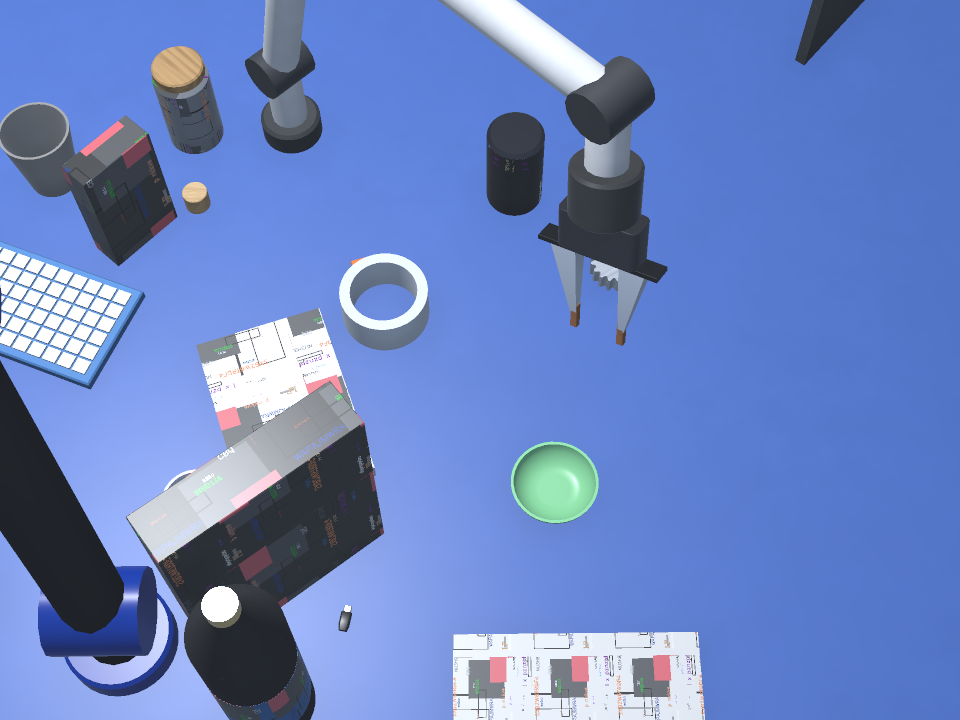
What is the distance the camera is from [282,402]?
5.075ft

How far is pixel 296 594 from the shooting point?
1461 millimetres

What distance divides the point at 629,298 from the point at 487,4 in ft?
1.06

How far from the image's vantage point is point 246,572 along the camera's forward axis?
1331 millimetres

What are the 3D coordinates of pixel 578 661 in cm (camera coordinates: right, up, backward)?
(9.8, -30.0, -140.2)

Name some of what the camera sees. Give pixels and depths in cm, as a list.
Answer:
- jar (187, 99): 163.1 cm
- cylinder (196, 197): 166.8 cm

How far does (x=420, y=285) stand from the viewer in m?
1.58

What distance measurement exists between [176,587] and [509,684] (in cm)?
35.0

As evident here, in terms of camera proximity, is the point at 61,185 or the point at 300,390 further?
the point at 61,185

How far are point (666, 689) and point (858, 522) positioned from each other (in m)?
0.29

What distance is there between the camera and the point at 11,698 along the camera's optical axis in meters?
1.42

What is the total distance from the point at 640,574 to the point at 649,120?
1.941 ft

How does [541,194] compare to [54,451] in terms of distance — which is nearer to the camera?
[54,451]

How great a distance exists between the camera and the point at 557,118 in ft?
5.75

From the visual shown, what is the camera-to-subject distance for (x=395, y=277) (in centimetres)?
162.5

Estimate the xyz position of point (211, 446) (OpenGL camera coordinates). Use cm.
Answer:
(-29.5, -9.5, -154.6)

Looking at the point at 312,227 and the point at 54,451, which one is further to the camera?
the point at 312,227

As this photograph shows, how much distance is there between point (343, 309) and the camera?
5.156ft
